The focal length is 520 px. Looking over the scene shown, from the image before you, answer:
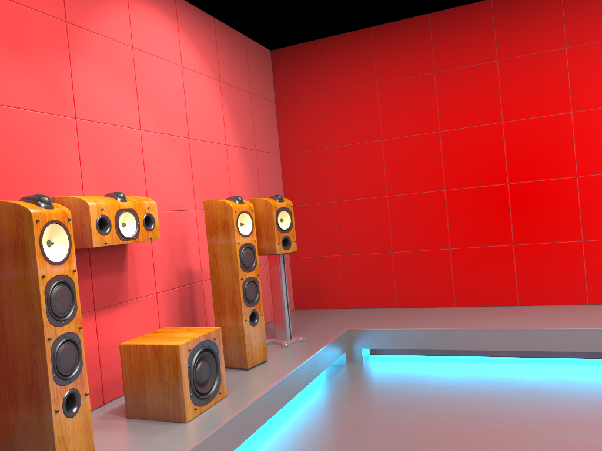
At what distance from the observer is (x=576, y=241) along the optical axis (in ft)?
13.3

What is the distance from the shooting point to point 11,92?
2.36m

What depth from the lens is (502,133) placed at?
4.22 metres

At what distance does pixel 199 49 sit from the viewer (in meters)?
3.83

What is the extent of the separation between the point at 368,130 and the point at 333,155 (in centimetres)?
39

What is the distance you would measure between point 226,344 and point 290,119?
2491mm

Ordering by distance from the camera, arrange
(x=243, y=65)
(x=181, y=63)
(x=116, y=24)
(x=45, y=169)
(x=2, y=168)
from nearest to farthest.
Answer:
(x=2, y=168) → (x=45, y=169) → (x=116, y=24) → (x=181, y=63) → (x=243, y=65)

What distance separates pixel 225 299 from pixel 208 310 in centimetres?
57

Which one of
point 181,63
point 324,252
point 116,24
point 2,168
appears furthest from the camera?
point 324,252

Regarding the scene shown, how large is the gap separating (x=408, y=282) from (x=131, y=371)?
275 centimetres

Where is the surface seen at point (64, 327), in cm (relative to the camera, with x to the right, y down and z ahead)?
(-84, 36, 186)

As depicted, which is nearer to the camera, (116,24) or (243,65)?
(116,24)

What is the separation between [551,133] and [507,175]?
1.49 ft

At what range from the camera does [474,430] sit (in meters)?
2.59

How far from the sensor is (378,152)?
4.63 meters

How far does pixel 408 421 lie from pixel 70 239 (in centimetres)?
192

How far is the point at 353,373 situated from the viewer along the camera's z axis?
12.1 ft

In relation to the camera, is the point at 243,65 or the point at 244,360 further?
the point at 243,65

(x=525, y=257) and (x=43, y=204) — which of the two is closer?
(x=43, y=204)

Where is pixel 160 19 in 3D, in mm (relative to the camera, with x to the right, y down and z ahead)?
(-925, -1358, 3425)

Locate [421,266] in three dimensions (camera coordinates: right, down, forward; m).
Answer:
(1.04, 0.36, 4.53)

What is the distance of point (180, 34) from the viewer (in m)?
3.63

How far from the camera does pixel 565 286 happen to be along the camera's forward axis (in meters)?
4.11
